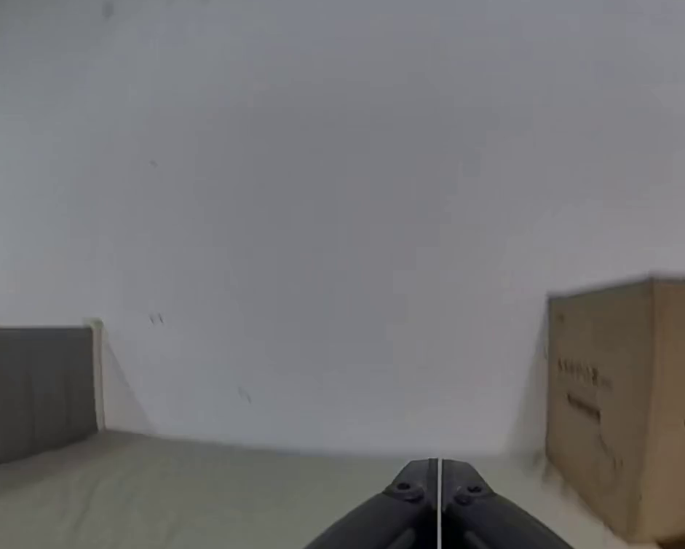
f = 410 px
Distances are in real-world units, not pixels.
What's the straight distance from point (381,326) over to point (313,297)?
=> approximately 0.223 m
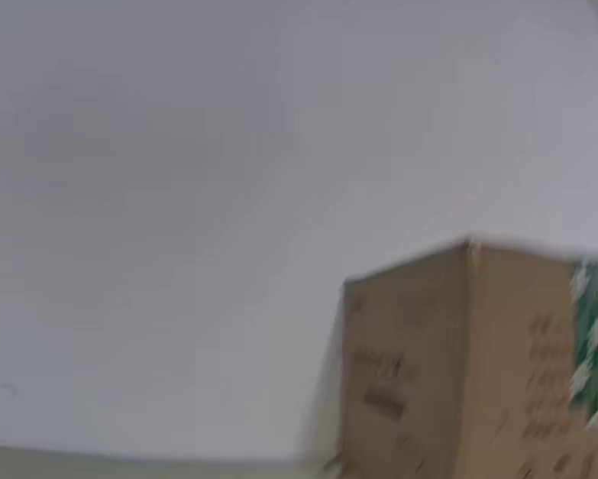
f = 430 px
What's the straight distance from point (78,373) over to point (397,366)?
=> approximately 0.804 m
